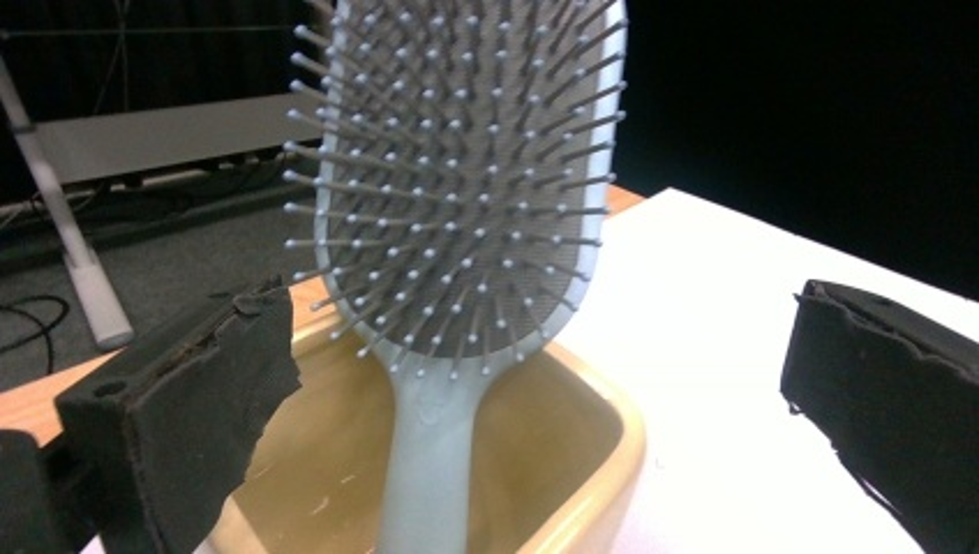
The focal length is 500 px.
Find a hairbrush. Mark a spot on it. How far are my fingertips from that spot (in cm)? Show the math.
Where the fingertips would meet: at (532, 310), depth ≈ 11.4 cm
Hairbrush: at (462, 208), depth ≈ 9.7 cm
Ahead = object depth - fingertip depth = 9.7 - 11.4 = -1.7 cm
Right of the fingertips ≈ -1.5 cm
Down from the fingertips ≈ -2.1 cm
Distance = √(ahead² + right² + down²) = √((-1.7)² + (-1.5)² + (-2.1)²) = 3.1 cm
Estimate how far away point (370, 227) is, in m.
0.100
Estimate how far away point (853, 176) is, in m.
0.717
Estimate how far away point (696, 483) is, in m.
0.225
